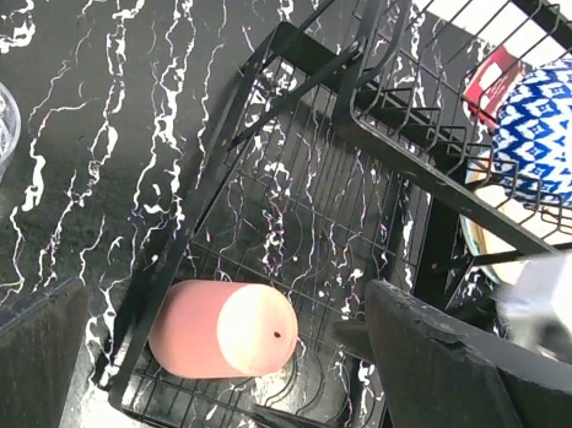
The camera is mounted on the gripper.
**Sideways distance, fingertips to the rack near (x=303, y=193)? (in cm)**
7.9 cm to the right

**What depth would a depth sensor at the camera report for the rack? (in cm)**
54.0 cm

**depth from camera for the pink cup near (x=216, y=329)
(in cm)**
30.9 cm

**How far do the fingertips need to slide left or right to match up with the pink cup near (x=216, y=329)? (in cm)**
1.0 cm to the left

